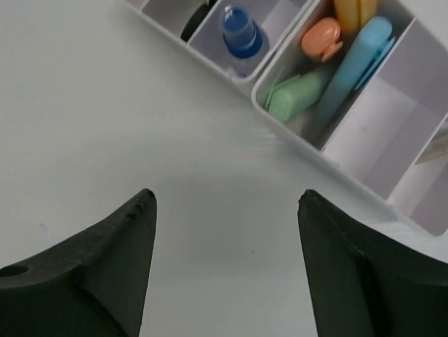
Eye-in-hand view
(1) The white organiser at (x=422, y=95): how far in front of the fingers, along the direction the hand points? In inches, please. Number only.
Solution: 5.3
(2) Determine whether the blue-capped bottle is within 2 inches of the end-effector fingertips. True or false?
Solution: false
(3) Which direction, left or right, aligns the end effector with the white organiser?
Solution: right
